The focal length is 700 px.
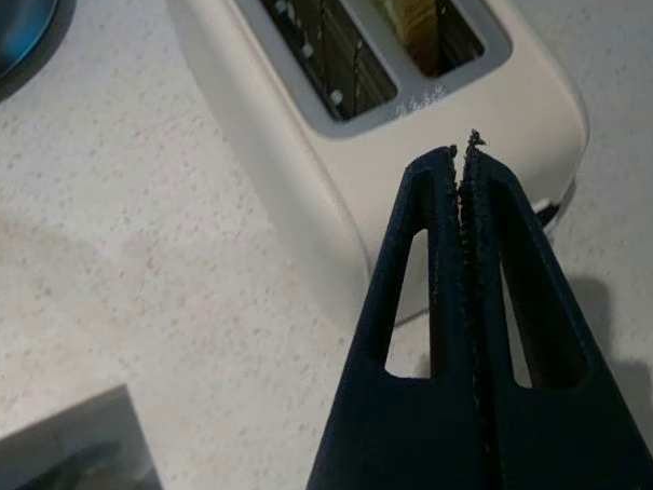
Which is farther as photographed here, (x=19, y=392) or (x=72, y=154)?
(x=72, y=154)

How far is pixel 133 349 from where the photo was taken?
41.0 centimetres

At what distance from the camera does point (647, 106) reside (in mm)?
448

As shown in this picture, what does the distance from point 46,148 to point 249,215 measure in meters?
0.13

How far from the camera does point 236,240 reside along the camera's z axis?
0.43 metres

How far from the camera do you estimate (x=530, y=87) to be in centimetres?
27.0

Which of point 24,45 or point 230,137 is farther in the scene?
point 24,45

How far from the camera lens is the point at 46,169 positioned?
1.453ft

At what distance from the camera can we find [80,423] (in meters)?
0.40

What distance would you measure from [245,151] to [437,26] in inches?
4.82

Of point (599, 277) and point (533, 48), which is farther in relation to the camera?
point (599, 277)

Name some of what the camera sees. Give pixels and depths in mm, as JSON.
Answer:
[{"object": "toaster", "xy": [365, 66], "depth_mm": 298}]

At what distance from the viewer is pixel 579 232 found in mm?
424

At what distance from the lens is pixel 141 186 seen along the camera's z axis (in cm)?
43.9

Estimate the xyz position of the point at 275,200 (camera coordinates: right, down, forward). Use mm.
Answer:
(-24, -22, 336)

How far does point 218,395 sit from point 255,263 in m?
0.08

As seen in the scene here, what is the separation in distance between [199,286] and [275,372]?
69mm

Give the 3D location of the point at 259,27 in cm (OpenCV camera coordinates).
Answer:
(-2.7, -9.0, 28.5)
